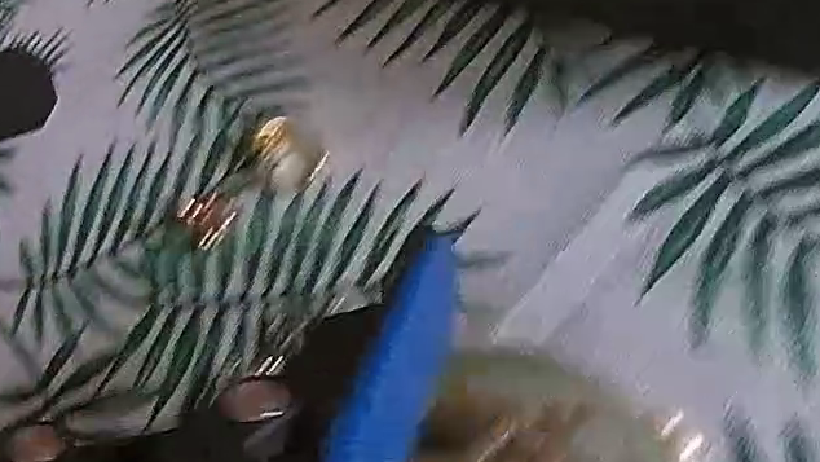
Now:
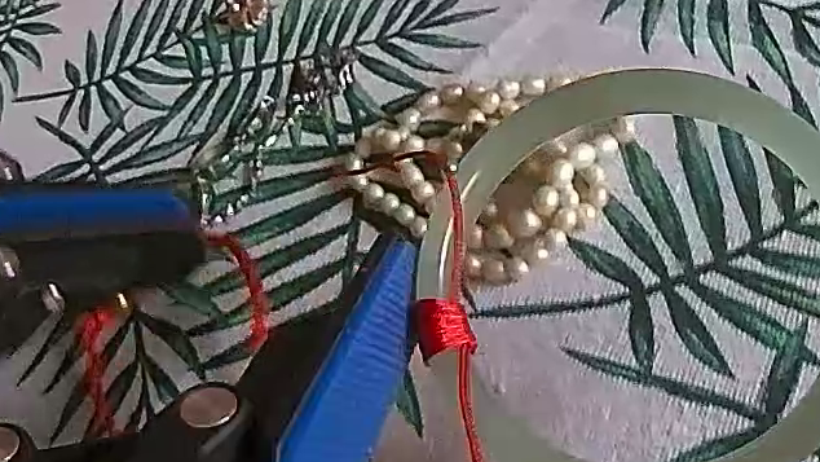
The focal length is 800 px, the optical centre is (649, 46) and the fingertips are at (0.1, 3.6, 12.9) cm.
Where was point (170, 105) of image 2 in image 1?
[126, 336]
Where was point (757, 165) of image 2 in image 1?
out of view
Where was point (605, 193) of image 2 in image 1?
out of view
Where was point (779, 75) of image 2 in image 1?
out of view
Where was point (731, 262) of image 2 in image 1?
out of view
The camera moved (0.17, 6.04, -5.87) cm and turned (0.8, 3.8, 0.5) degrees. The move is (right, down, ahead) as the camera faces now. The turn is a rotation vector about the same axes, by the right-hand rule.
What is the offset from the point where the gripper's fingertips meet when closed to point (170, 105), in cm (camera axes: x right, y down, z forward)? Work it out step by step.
In image 1: (126, 336)
Lens distortion: too large to triangulate
Estimated depth ≈ 21.1 cm
Right of the camera ≈ -14.6 cm
Down from the camera ≈ 1.8 cm
From the fingertips = (right, down, depth) - fingertips = (-14.6, 1.8, 21.1) - (0.1, 3.6, 12.9) = (-14.7, -1.8, 8.2) cm
Between the fingers? no
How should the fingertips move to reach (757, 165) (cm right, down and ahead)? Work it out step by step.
In image 1: out of view, so can't triangulate
Estimated depth ≈ 17.8 cm
Right of the camera = (x - centre x) * depth / focal length = (757 - 649) * 17.8 / 800 = 2.4 cm
Down from the camera = (y - centre y) * depth / focal length = (165 - 46) * 17.8 / 800 = 2.6 cm
From the fingertips = (right, down, depth) - fingertips = (2.4, 2.6, 17.8) - (0.1, 3.6, 12.9) = (2.3, -1.0, 4.9) cm
Between the fingers? no
